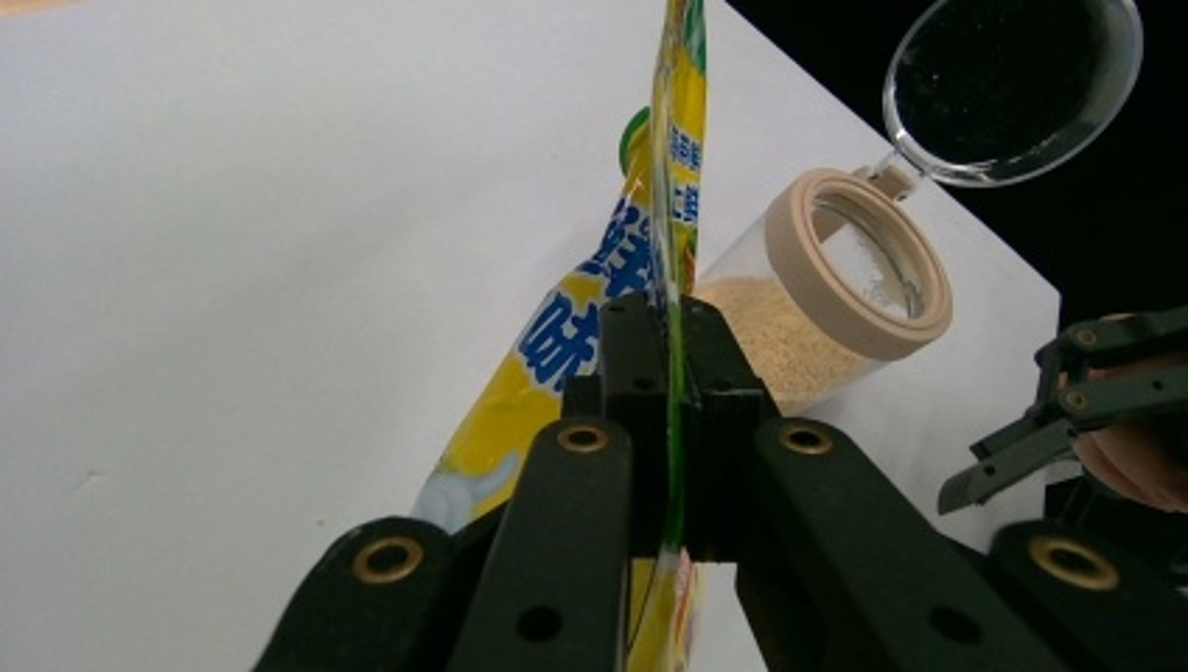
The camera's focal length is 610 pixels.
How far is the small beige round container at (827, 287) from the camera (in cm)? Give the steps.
True span ≈ 7.2 cm
Edge pixels: (776, 199), (866, 370)
Span in pixels = √((866 - 776)² + (370 - 199)²) = 193 px
Depth = focal length × true span / span in pixels = 610 × 7.2 / 193 = 22.8 cm
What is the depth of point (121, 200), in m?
0.211
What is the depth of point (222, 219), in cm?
22.3
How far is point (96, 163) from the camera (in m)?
0.213
